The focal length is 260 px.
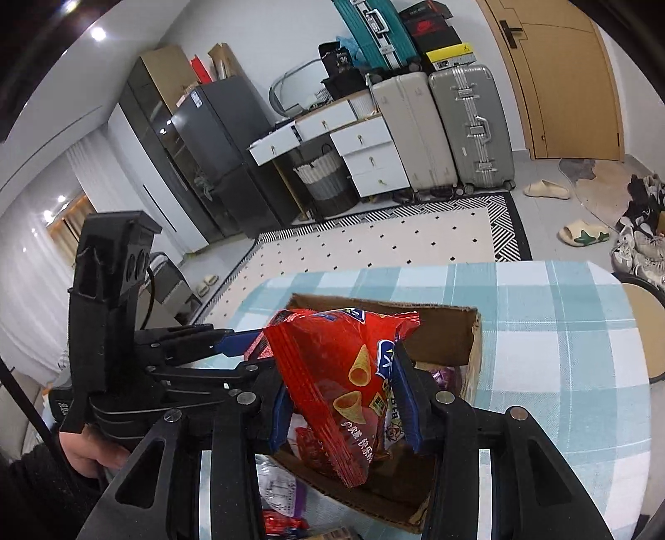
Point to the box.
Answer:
(360, 493)

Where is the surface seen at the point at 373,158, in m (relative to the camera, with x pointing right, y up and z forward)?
(0.186, 0.801, 1.428)

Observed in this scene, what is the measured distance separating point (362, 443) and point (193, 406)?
74 mm

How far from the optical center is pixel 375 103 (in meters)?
1.19

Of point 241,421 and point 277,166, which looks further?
point 277,166

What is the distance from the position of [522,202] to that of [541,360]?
4.162 feet

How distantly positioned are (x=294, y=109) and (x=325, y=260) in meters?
1.33

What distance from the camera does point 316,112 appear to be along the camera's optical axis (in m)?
1.29

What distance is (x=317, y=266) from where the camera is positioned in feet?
4.69

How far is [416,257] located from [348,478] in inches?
43.53

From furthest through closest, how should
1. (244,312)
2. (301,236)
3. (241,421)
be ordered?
(301,236)
(244,312)
(241,421)

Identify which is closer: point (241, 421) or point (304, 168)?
point (241, 421)

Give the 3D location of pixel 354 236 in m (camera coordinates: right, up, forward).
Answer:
(0.063, 0.311, 1.507)

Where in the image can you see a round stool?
[640, 320]

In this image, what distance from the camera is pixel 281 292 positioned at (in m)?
0.50

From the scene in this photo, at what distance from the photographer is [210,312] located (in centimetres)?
165.1

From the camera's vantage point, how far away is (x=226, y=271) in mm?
2061

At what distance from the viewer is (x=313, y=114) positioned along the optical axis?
1.30 meters

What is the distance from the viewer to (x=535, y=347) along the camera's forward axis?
0.21 meters
